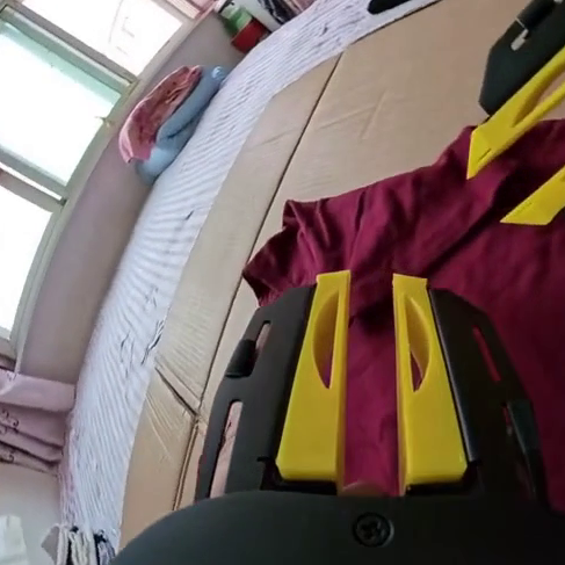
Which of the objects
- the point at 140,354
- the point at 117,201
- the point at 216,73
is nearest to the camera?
the point at 140,354

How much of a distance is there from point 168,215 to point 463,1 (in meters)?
1.703

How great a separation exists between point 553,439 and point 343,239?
0.359 metres

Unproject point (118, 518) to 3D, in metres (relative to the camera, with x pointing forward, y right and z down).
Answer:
(1.034, -0.699, 0.896)

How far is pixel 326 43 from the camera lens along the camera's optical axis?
41.93 inches

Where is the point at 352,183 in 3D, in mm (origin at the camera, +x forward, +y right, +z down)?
(525, 112, -166)

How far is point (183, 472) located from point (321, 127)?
830mm

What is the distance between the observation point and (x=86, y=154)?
10.024ft

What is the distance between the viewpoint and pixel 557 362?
197mm

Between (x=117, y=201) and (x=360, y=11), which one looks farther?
(x=117, y=201)

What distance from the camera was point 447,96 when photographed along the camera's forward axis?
41.7 centimetres

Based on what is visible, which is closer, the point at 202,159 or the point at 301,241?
the point at 301,241

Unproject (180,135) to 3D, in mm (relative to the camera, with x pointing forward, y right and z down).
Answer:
(2477, -866, -1158)

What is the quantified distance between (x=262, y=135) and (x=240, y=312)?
0.627 metres

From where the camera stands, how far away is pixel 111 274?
300.0cm

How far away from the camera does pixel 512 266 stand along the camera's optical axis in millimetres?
255

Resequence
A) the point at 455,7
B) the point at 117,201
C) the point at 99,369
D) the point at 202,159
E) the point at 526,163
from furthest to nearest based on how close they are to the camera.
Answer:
1. the point at 117,201
2. the point at 99,369
3. the point at 202,159
4. the point at 455,7
5. the point at 526,163

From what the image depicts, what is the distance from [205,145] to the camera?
185.3 cm

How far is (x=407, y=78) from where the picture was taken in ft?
1.704

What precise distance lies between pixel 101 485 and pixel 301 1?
12.127ft

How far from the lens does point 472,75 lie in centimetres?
38.8

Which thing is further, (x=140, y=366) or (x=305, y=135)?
(x=140, y=366)

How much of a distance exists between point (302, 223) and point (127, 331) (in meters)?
1.485
